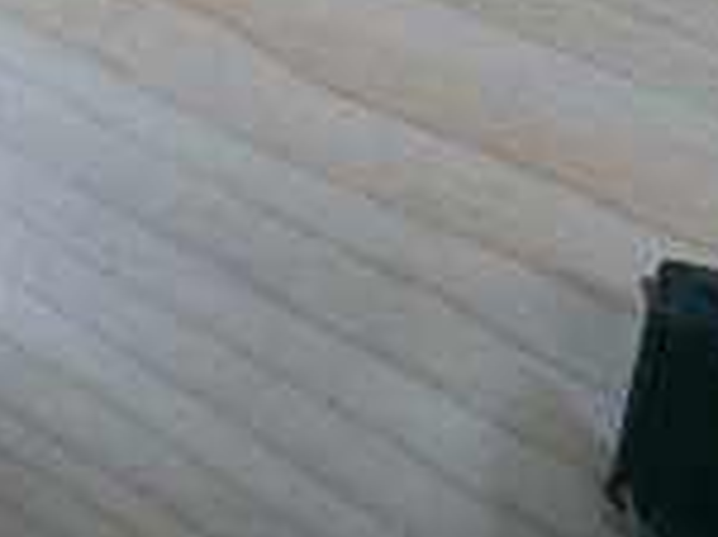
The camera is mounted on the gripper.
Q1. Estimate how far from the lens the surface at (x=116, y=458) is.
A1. ~102mm.

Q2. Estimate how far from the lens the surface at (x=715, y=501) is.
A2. ~87mm.

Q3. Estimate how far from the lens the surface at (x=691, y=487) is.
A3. ~89mm.

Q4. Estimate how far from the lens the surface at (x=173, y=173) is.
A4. ~118mm.

